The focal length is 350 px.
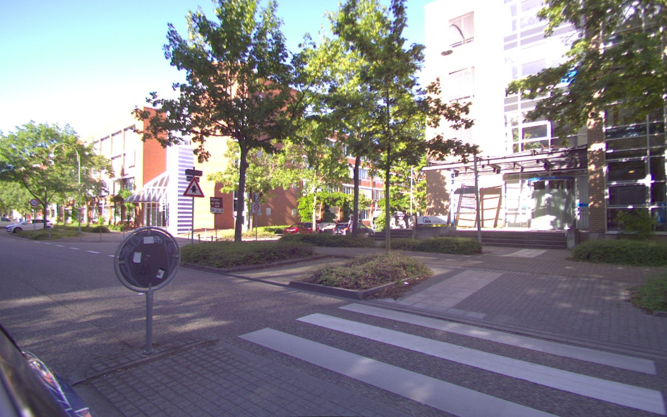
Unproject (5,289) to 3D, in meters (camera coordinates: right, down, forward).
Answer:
(-6.82, 1.68, 7.32)

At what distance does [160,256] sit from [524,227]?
19.6 metres

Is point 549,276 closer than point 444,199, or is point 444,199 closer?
point 549,276

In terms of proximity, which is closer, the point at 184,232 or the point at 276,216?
the point at 184,232

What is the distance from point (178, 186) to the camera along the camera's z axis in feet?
113

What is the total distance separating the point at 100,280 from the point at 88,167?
33.2 m

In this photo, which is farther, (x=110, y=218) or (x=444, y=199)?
(x=110, y=218)

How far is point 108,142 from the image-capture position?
51.7m

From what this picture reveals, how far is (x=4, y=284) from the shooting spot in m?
7.90

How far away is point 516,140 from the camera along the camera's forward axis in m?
21.4

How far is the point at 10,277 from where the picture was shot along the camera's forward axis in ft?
29.2

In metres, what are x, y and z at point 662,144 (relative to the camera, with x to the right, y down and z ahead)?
(14.30, -2.62, 14.85)

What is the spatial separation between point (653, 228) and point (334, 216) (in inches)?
1606

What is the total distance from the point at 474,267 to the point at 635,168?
15005 millimetres

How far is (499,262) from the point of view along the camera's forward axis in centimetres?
1065

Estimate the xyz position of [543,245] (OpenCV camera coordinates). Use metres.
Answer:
(9.08, 1.55, 14.63)

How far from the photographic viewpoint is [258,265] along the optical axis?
10.7 m

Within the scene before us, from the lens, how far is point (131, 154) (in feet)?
148

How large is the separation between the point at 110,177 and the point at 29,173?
2001cm

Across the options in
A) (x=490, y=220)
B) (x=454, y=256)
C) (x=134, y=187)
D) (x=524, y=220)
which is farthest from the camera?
(x=134, y=187)

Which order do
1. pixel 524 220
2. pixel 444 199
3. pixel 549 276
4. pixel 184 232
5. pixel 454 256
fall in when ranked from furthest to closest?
pixel 184 232 > pixel 444 199 > pixel 524 220 > pixel 454 256 > pixel 549 276

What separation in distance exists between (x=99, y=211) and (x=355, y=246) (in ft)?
171

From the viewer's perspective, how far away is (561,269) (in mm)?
9115
